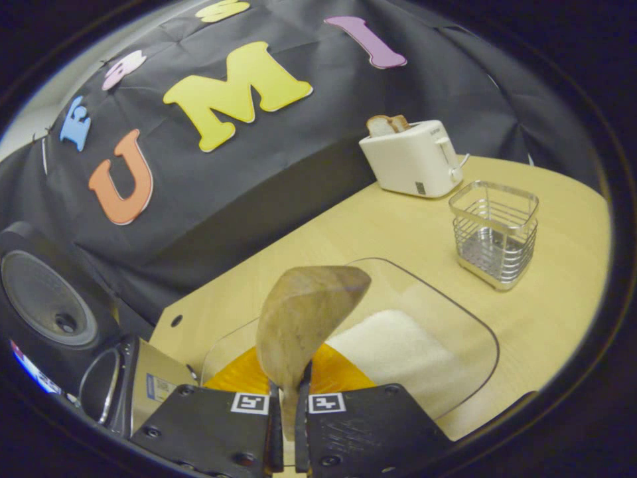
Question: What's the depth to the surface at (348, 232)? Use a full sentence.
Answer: Along the camera's viewing axis, the surface at (348, 232) is 47.0 centimetres out.

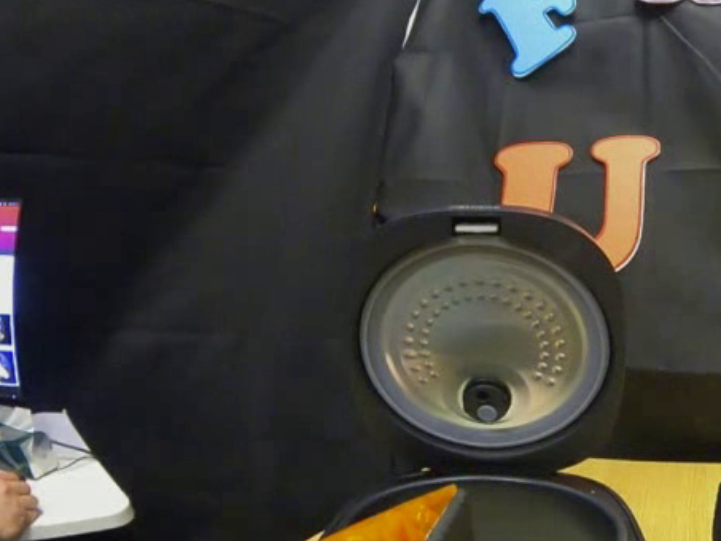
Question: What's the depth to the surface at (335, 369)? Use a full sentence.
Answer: Along the camera's viewing axis, the surface at (335, 369) is 102.4 centimetres out.

